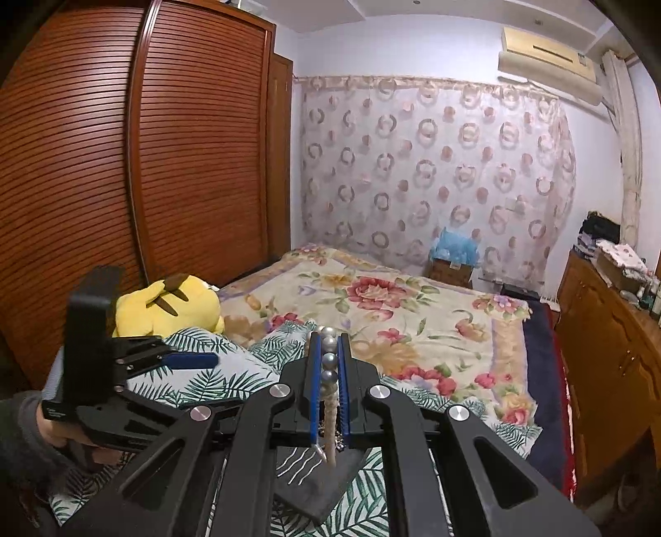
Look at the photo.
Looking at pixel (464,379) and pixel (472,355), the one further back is pixel (472,355).
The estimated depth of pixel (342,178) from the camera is 203.9 centimeters.
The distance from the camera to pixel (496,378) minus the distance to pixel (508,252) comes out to -91.5 centimeters.
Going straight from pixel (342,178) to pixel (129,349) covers 209.8 centimeters.
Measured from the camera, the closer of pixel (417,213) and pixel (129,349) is pixel (129,349).
